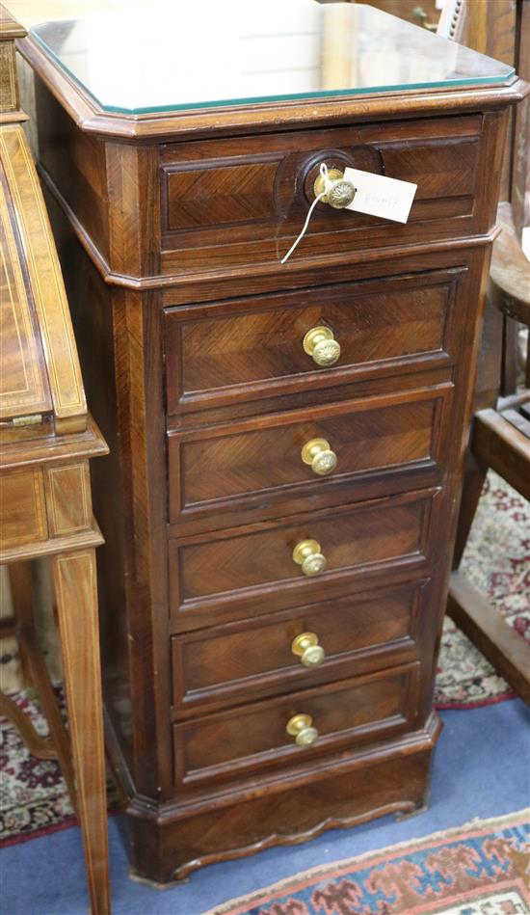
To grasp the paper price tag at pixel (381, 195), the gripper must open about 4 centimeters.
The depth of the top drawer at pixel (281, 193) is 154 centimeters.
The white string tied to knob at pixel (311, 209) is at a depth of 154 centimeters.
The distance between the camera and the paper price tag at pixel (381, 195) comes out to 156 centimeters.
